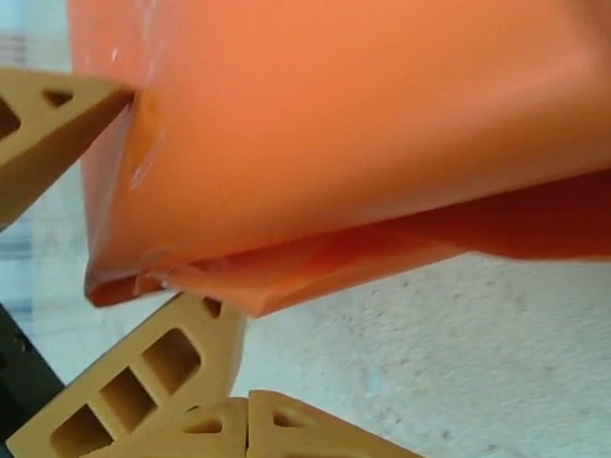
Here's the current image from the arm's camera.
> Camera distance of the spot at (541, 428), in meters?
Estimated at 0.129 m.
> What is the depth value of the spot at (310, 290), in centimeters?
It's 9.0 cm away.
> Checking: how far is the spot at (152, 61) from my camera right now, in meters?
It's 0.111 m away.
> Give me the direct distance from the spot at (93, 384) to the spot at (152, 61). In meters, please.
Best guess: 0.066 m.
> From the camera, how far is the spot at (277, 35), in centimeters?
7.3 cm.
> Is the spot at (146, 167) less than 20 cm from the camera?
yes
